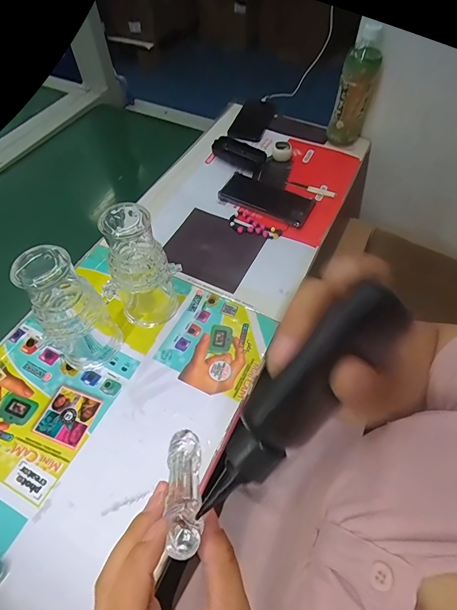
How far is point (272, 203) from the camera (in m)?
0.63
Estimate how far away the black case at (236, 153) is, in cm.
69.2
